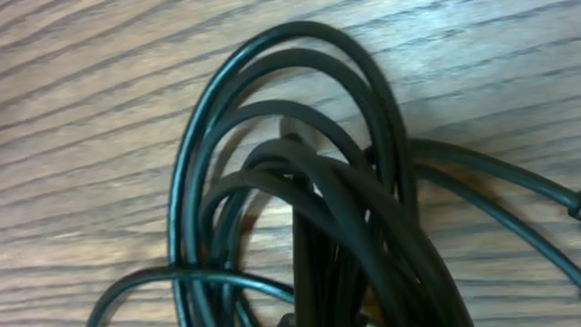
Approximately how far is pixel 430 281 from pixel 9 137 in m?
0.171

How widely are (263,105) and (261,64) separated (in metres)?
0.013

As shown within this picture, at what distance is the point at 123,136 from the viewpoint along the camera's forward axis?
6.70 inches

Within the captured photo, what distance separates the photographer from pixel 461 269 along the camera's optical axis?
0.138 meters

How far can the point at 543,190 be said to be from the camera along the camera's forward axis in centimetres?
12.3

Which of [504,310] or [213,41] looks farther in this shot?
[213,41]

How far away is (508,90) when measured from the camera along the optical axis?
0.424 ft

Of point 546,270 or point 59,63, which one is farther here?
point 59,63

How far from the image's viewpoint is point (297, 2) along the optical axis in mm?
146

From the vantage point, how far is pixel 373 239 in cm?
8.9

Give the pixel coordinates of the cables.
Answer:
(298, 148)

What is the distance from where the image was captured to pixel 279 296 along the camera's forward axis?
15.3 cm

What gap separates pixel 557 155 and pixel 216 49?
0.113 meters

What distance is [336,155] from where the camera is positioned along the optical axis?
145mm

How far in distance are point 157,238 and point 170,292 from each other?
0.068 ft

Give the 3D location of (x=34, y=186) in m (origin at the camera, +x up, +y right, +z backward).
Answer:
(-0.009, -0.098, -0.184)

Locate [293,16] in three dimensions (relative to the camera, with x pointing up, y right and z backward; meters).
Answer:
(0.047, 0.001, -0.147)
